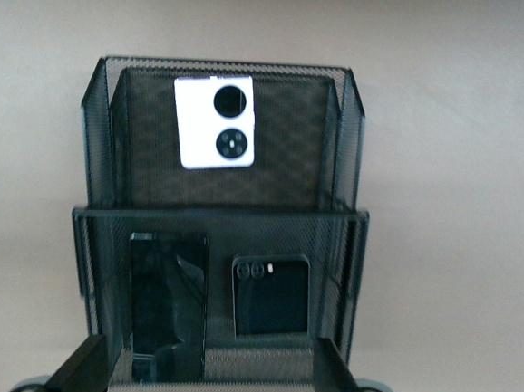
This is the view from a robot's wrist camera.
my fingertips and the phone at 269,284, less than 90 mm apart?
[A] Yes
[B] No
[B] No
